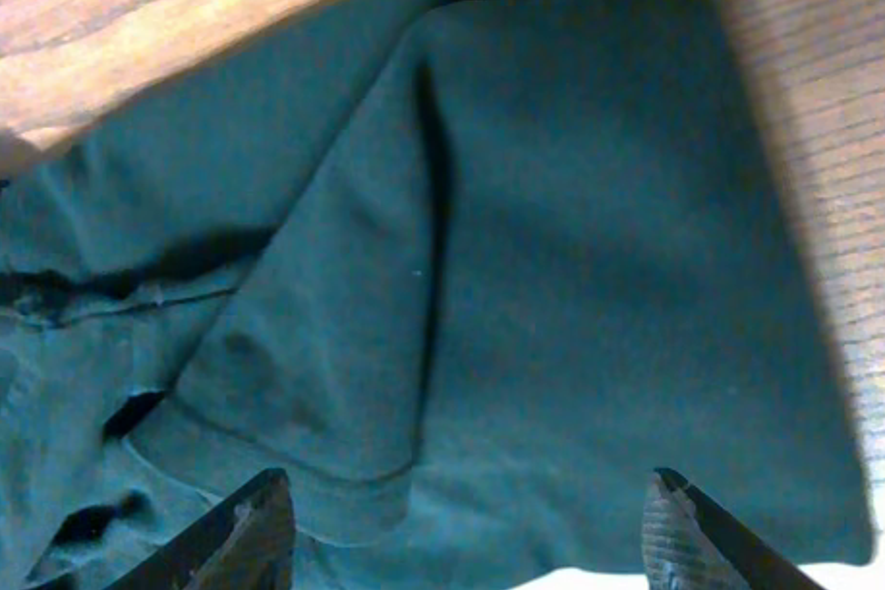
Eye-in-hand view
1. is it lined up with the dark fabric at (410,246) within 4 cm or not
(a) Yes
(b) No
a
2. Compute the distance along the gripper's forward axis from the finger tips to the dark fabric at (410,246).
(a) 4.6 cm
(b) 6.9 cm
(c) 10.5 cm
c
